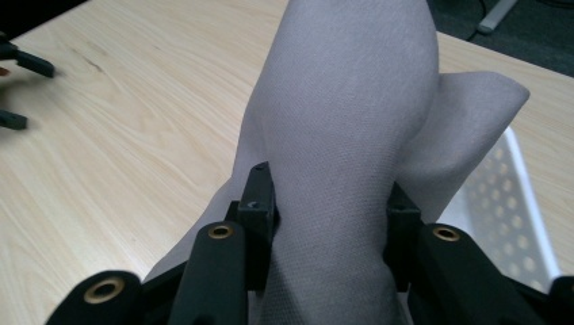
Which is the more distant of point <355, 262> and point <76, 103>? point <76, 103>
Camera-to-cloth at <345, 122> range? around 7.9 cm
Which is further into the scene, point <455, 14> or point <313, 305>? point <455, 14>
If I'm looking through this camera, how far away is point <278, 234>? around 8.1 cm
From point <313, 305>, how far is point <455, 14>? around 185.1 cm
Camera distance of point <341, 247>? around 7.3 cm
